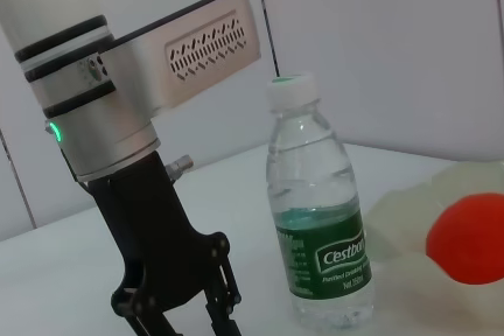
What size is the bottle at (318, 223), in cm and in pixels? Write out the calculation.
Physical size ≈ 17.6 cm
Edge pixels: (291, 77), (338, 328)
Size in pixels = √((338 - 291)² + (328 - 77)²) = 255 px
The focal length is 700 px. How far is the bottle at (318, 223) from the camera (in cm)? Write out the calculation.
Distance = focal length × physical size / size in pixels = 700 × 17.6 / 255 = 48.3 cm
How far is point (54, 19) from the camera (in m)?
0.363
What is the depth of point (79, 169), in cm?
39.8
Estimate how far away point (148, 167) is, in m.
0.402
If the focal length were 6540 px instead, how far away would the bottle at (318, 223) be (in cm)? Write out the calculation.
Distance = focal length × physical size / size in pixels = 6540 × 17.6 / 255 = 451.4 cm
